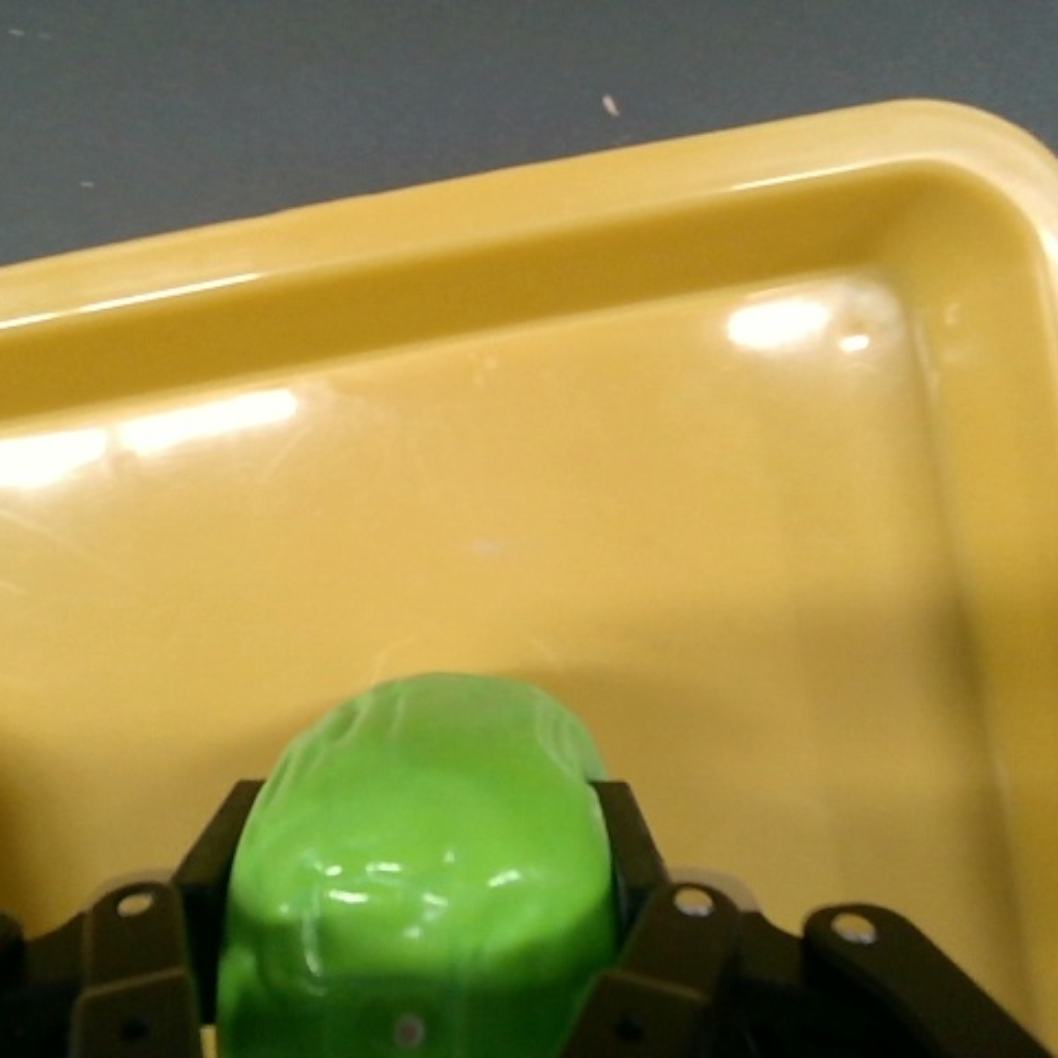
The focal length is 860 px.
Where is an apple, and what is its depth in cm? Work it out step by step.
Location: (422, 862)
Edge pixels: (232, 866), (613, 866)
Apparent size = 613 - 232 = 381 px
Real size ≈ 5.2 cm
Depth = focal length · real size / apparent size = 860 · 5.2 / 381 = 11.7 cm
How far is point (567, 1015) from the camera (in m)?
0.107
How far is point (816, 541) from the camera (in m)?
0.188
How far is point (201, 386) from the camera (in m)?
0.190
